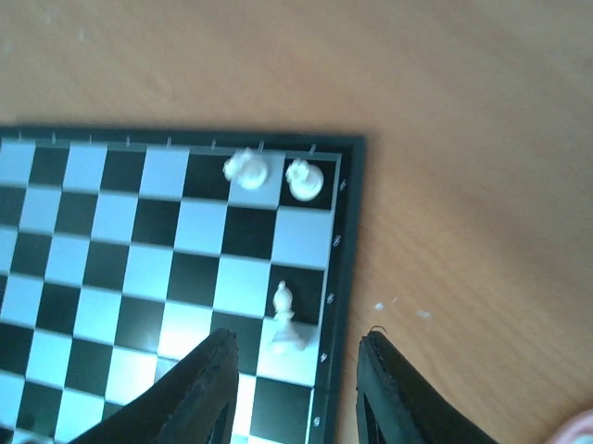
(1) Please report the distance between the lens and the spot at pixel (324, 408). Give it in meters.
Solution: 0.191 m.
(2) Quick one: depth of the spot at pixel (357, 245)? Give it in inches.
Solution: 8.4 in.
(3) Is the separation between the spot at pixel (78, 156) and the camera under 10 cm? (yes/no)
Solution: No.
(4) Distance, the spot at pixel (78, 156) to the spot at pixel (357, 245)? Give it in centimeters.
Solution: 20.0 cm.
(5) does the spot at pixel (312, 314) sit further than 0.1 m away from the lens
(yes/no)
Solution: Yes.
